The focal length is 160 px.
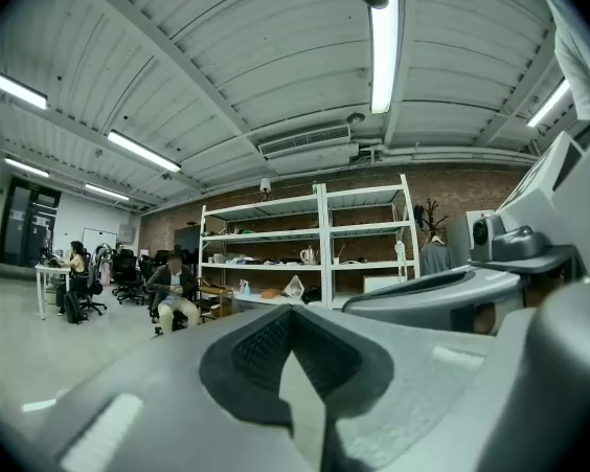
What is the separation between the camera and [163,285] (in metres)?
1.42

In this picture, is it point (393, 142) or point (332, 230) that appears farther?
point (393, 142)

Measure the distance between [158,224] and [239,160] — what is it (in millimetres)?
3406

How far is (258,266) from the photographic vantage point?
6.318 ft

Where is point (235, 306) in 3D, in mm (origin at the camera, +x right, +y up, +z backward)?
(-1025, -1242, -2559)

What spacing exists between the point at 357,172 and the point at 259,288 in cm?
245.4

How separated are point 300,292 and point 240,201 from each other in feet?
6.61

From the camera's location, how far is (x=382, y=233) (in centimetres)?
205.9

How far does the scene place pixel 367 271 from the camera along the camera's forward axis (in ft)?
6.83

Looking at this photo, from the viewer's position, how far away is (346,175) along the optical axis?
2323 mm

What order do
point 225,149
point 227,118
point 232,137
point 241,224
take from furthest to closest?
point 241,224 → point 225,149 → point 232,137 → point 227,118

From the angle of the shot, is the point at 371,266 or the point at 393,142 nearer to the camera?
the point at 371,266

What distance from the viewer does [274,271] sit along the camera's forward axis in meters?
2.51

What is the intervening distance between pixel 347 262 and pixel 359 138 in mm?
1748

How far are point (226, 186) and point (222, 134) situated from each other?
3.931ft

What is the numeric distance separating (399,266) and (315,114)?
1812 mm

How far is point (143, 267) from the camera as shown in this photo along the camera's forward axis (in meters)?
2.21

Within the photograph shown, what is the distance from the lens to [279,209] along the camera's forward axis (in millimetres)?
2287

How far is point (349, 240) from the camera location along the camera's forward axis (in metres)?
2.20

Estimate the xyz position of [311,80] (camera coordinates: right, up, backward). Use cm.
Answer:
(17.6, 154.7, -115.7)

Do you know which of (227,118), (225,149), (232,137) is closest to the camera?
(227,118)

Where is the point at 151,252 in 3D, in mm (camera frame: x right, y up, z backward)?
(-4249, -559, -3684)
